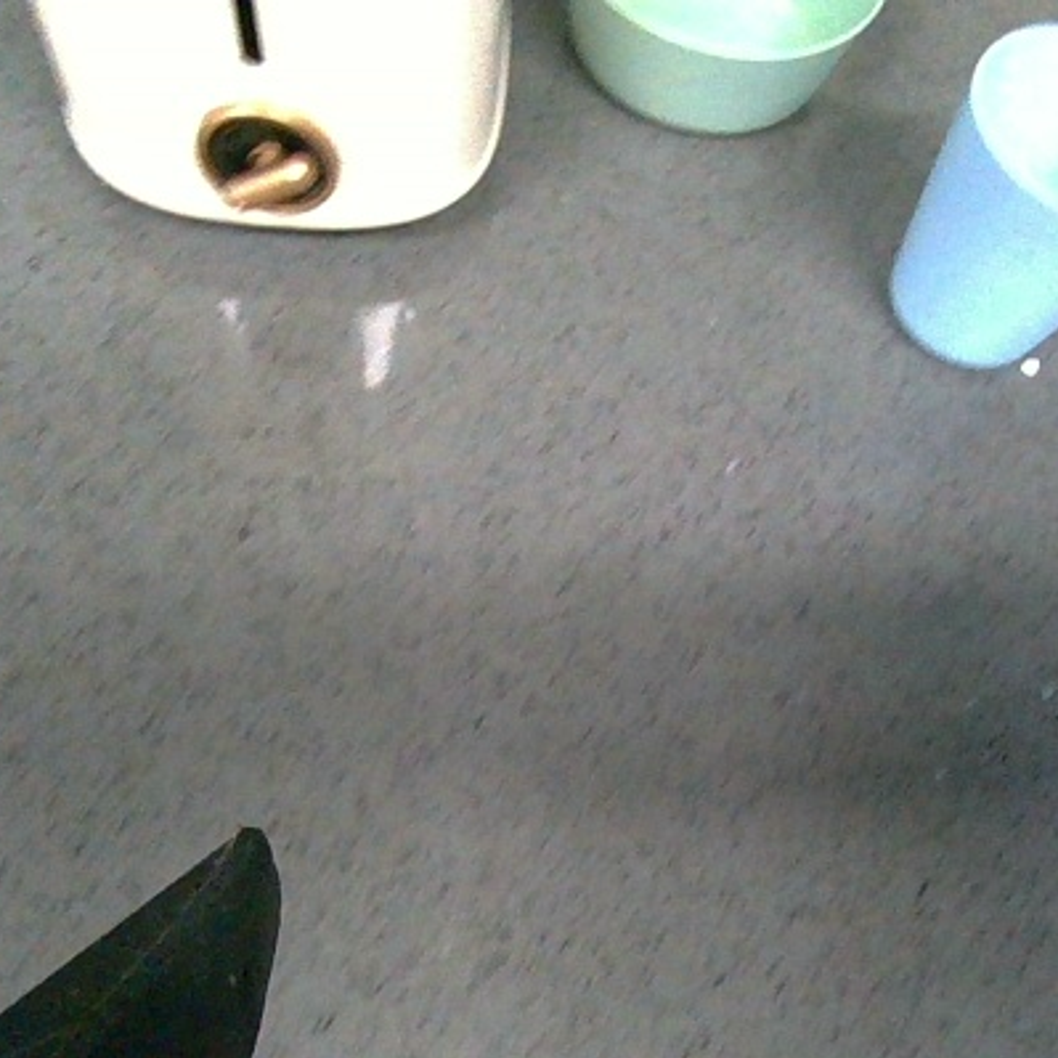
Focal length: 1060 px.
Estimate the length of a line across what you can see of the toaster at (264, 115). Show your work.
Actual size ≈ 12.6 cm
Opposite edges: (64, 115), (502, 115)
Size in pixels = 502 − 64 = 438 px
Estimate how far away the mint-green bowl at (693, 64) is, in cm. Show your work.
Actual size ≈ 8.6 cm
Opposite edges: (587, 67), (833, 67)
Size in pixels = 833 − 587 = 246 px
Distance from the camera = focal length × actual size ÷ size in pixels = 1060 × 8.6 ÷ 246 = 37.1 cm
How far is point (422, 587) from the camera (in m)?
0.302
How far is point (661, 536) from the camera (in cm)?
32.1
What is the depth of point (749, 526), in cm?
32.8
